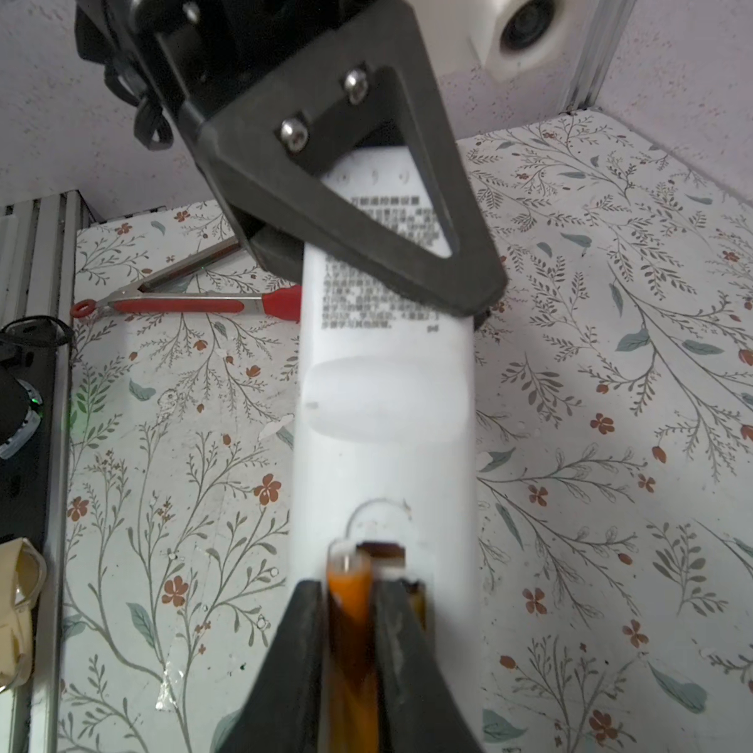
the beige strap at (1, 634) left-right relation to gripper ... Left.
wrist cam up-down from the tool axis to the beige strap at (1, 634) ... 12.9 cm down.
